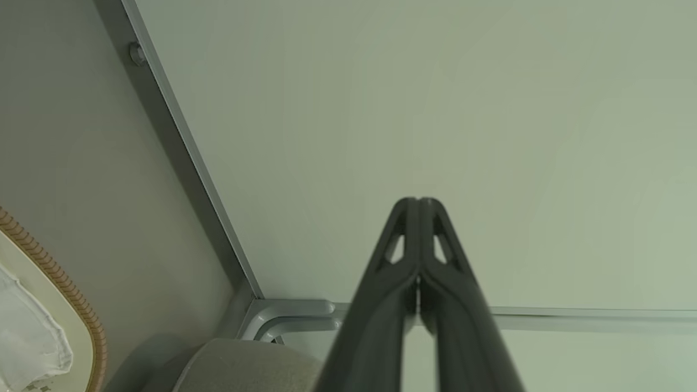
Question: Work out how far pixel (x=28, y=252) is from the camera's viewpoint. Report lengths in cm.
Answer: approximately 39.1 cm

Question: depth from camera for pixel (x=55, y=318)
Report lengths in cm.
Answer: approximately 44.1 cm

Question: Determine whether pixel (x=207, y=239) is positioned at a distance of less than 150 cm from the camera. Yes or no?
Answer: yes

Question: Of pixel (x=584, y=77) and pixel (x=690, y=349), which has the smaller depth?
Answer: pixel (x=584, y=77)

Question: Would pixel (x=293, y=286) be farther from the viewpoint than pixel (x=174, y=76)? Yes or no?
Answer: yes

